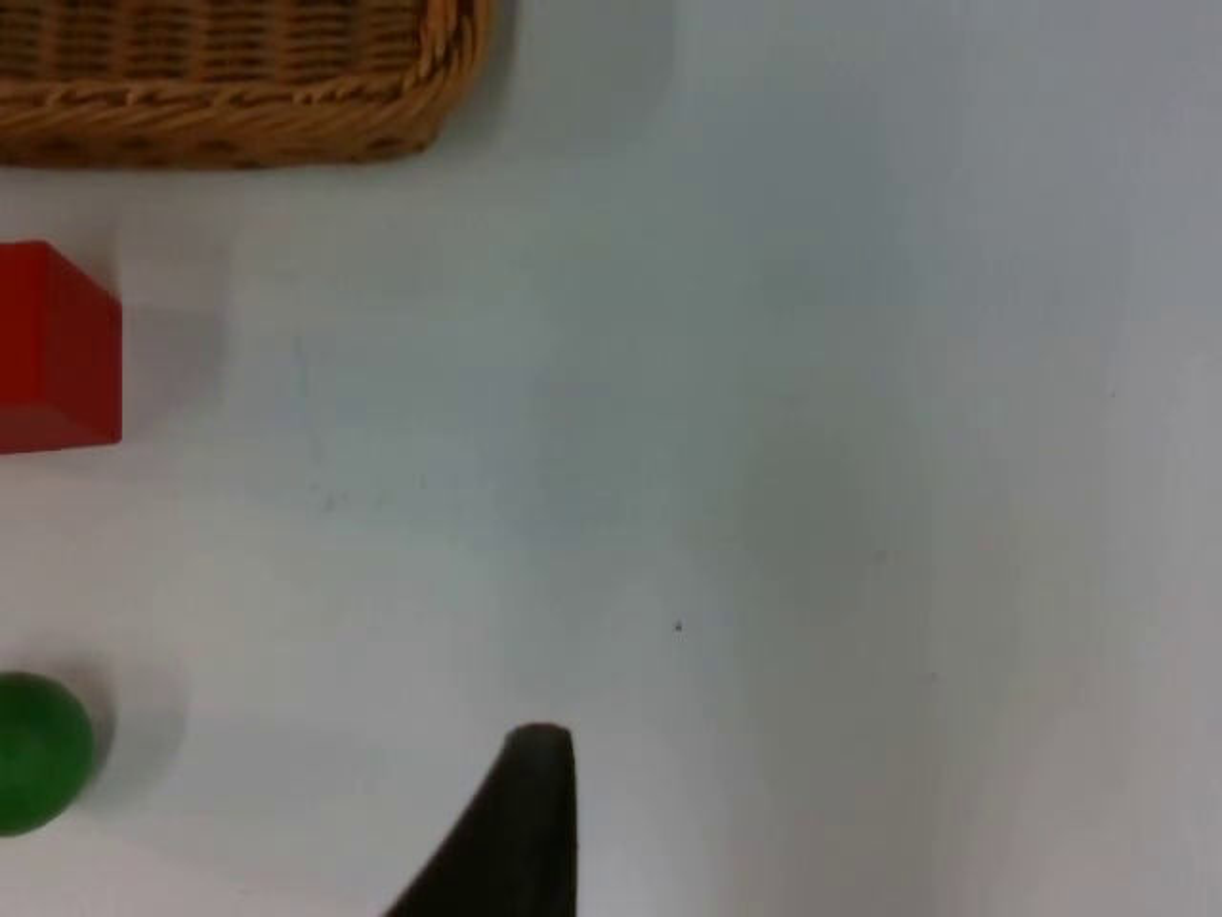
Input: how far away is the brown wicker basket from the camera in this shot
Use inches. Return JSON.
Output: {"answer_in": 12.8}
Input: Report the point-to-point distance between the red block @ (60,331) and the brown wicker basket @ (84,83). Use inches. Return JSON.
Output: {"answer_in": 2.7}
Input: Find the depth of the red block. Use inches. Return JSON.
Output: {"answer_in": 13.3}
